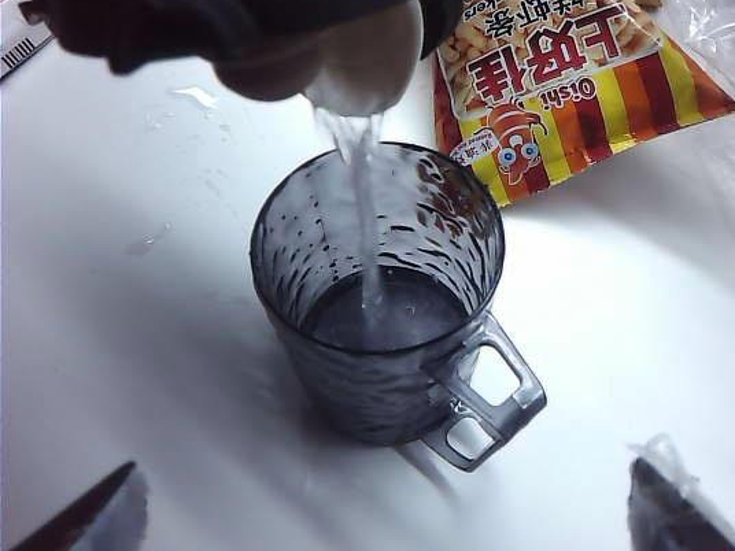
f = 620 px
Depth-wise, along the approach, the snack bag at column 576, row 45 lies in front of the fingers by 237 millimetres.
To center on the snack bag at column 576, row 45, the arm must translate right.
